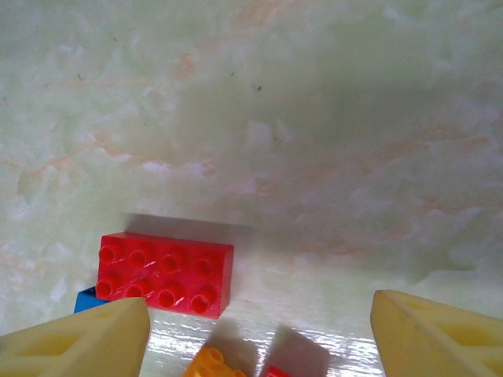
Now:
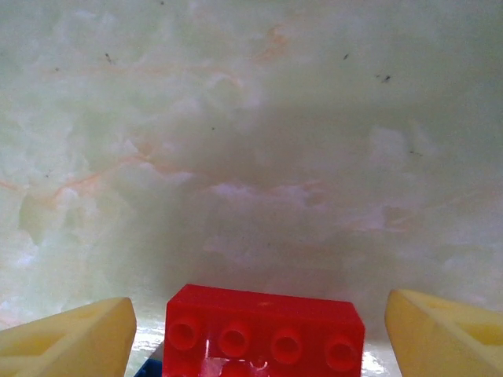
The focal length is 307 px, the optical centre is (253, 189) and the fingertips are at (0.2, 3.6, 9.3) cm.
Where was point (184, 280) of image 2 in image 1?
[122, 228]
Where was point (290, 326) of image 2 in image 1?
[174, 250]
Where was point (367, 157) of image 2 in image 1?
[245, 143]
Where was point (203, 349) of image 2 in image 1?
[119, 264]
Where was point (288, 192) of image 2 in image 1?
[192, 167]
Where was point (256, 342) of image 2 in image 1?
[152, 259]
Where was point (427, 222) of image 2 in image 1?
[285, 188]
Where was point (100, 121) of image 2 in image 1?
[73, 119]
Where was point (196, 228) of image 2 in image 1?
[132, 192]
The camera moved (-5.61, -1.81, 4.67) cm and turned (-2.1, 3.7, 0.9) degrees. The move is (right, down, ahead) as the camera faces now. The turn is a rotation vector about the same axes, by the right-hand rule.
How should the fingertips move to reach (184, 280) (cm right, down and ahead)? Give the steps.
Match in image 1: (122, 228)
Lens distortion: small
Without the rotation = (122, 228) rotated by (2.1, -3.7, -0.9) degrees = (99, 220)
Parallax in x = 99 − 184 = -85 px
Pixels from centre = 99 − 253 = -154 px
Depth = (focal length × move right − pixels from centre × move ahead) / parallax = (307 × (-5.61) − (-154) × 4.67) / (-85) = (-1722.27 − (-719.18)) / (-85) = -1003.09 / (-85) = 11.8 cm
Right of the camera = (x − centre x) × depth / focal length = (184 − 253) × 11.8 / 307 = -2.7 cm
Down from the camera = (y − centre y) × depth / focal length = (280 − 189) × 11.8 / 307 = 3.5 cm
From the fingertips = (right, down, depth) − fingertips = (-2.7, 3.5, 11.8) − (0.2, 3.6, 9.3) = (-2.9, -0.1, 2.5) cm
Between the fingers? no
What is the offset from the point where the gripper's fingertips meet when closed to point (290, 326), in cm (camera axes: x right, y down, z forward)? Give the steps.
Match in image 1: (174, 250)
Lens distortion: small
Without the rotation = (174, 250) rotated by (2.1, -3.7, -0.9) degrees = (154, 241)
Parallax in x = 154 − 290 = -136 px
Pixels from centre = 154 − 253 = -99 px
Depth = (focal length × move right − pixels from centre × move ahead) / parallax = (307 × (-5.61) − (-99) × 4.67) / (-136) = (-1722.27 − (-462.33)) / (-136) = -1259.94 / (-136) = 9.3 cm
Right of the camera = (x − centre x) × depth / focal length = (290 − 253) × 9.3 / 307 = 1.1 cm
Down from the camera = (y − centre y) × depth / focal length = (326 − 189) × 9.3 / 307 = 4.2 cm
From the fingertips = (right, down, depth) − fingertips = (1.1, 4.2, 9.3) − (0.2, 3.6, 9.3) = (0.9, 0.6, 0.0) cm
Between the fingers? yes
